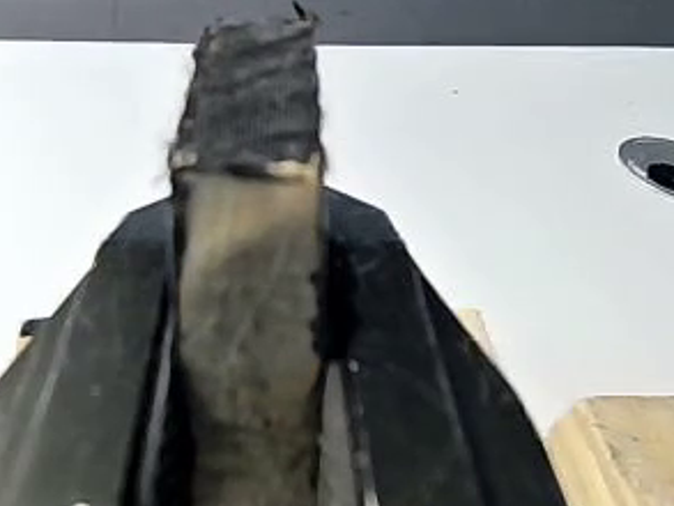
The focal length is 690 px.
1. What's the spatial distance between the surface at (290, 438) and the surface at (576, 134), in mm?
~366 millimeters
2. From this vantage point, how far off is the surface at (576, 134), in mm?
~398 millimeters
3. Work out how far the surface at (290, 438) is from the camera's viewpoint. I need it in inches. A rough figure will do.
~3 inches
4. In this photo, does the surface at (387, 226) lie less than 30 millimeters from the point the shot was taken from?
no
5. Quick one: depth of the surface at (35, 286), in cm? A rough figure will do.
~26 centimeters
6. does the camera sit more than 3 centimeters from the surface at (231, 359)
yes
